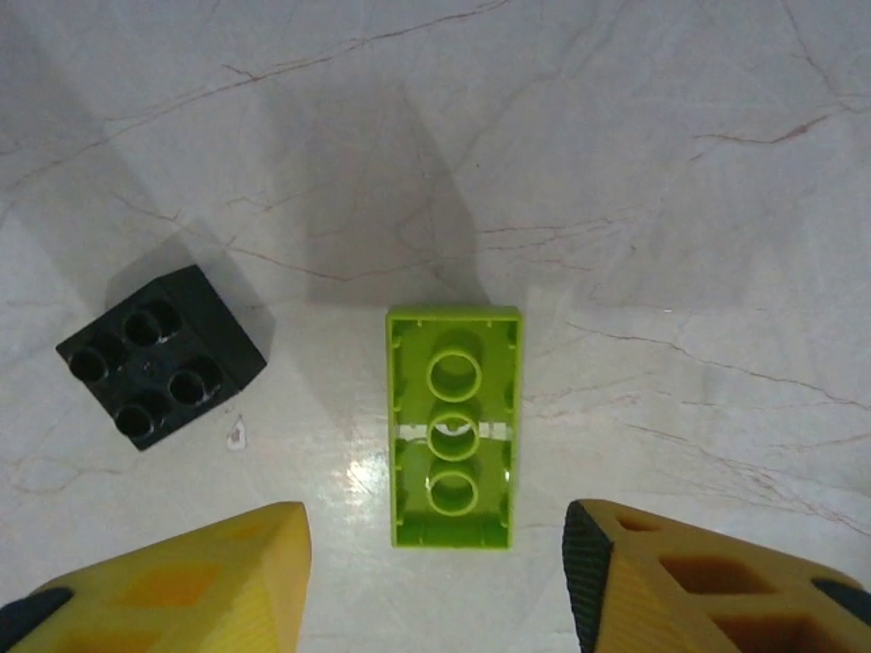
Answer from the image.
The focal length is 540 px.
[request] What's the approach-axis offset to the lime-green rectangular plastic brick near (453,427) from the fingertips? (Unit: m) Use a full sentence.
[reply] Ignoring sideways offset, the lime-green rectangular plastic brick near (453,427) is ahead of the fingertips along the gripper's axis by 0.042 m.
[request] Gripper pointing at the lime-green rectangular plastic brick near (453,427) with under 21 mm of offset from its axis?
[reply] yes
